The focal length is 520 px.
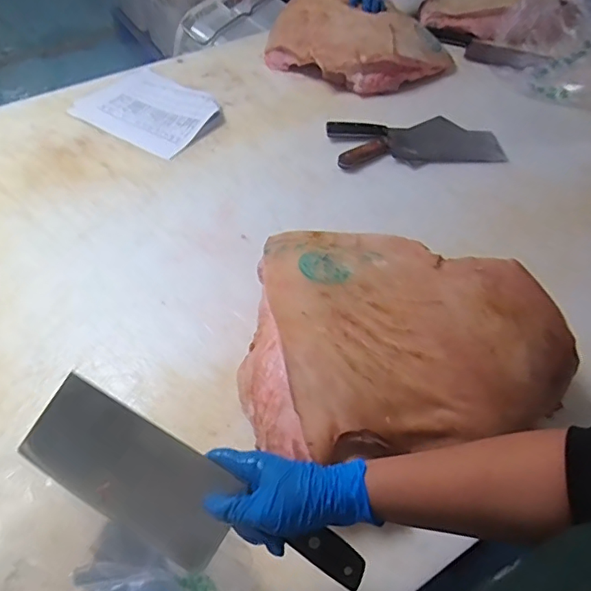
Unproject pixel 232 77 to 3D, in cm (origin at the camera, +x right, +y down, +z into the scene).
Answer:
(-16.3, -55.6, 134.6)

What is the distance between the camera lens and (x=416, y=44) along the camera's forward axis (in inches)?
51.60

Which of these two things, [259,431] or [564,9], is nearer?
[259,431]

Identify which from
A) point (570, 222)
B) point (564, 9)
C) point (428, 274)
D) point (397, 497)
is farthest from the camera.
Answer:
point (564, 9)

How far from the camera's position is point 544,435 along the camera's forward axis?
39.2cm

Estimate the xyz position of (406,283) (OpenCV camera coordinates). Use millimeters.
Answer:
(141, -15, 673)

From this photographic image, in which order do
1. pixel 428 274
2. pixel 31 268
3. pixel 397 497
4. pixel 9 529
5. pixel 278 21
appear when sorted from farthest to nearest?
pixel 278 21 > pixel 31 268 > pixel 428 274 > pixel 9 529 > pixel 397 497

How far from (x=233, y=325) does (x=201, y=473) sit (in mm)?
347

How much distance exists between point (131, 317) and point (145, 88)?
28.13 inches

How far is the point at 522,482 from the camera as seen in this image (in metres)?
0.382

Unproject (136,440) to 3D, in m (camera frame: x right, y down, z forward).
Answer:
(-0.138, 0.126, 0.445)

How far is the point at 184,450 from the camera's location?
0.447 meters

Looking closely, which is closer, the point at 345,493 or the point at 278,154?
the point at 345,493

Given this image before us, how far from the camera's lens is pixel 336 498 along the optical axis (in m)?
0.414

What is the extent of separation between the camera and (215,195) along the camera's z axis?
3.204ft

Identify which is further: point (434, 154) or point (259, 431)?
point (434, 154)

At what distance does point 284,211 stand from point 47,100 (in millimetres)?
683

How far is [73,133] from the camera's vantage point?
112.8 centimetres

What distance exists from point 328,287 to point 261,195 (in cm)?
38.3

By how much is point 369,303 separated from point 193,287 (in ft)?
1.010

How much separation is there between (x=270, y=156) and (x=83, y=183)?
37.4cm

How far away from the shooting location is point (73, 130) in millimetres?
1137

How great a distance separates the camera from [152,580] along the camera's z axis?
1.292ft
